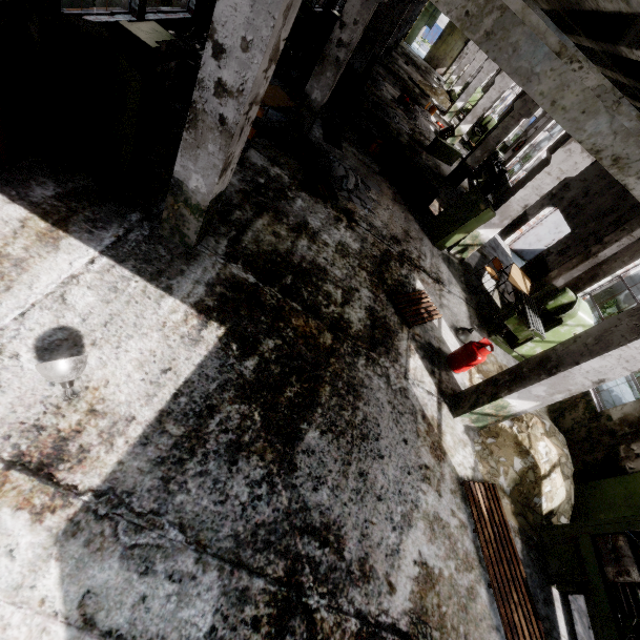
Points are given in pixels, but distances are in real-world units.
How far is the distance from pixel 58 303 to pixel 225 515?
9.83 ft

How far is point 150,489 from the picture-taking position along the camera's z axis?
330 cm

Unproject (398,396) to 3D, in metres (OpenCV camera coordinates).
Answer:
(1.37, 1.34, 5.85)

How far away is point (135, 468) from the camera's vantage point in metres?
3.32

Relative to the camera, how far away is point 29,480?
289cm

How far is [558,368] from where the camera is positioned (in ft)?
16.4

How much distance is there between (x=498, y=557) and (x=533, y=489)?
1.72 meters

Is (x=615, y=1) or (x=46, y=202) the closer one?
(x=615, y=1)

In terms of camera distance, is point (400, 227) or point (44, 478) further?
point (400, 227)

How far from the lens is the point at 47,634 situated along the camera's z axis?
2.48m

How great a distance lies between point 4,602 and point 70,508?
2.16 ft

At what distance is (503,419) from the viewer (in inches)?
234

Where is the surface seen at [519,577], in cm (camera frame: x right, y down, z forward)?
(295, 381, 493)

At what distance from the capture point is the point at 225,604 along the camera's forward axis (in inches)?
122

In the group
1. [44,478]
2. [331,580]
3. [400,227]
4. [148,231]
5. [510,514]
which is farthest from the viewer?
[400,227]

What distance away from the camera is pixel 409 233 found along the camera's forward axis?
32.2ft

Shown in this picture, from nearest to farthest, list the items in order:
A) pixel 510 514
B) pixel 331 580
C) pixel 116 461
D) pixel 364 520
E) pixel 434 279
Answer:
pixel 116 461, pixel 331 580, pixel 364 520, pixel 510 514, pixel 434 279

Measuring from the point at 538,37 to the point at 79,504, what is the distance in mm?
5542

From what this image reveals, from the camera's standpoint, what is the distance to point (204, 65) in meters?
3.47

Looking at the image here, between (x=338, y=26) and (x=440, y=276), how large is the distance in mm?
6375

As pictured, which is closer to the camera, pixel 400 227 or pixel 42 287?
pixel 42 287

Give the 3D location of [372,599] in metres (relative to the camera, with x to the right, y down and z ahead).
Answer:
(0.60, 3.19, 3.80)

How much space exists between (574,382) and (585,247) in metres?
7.56
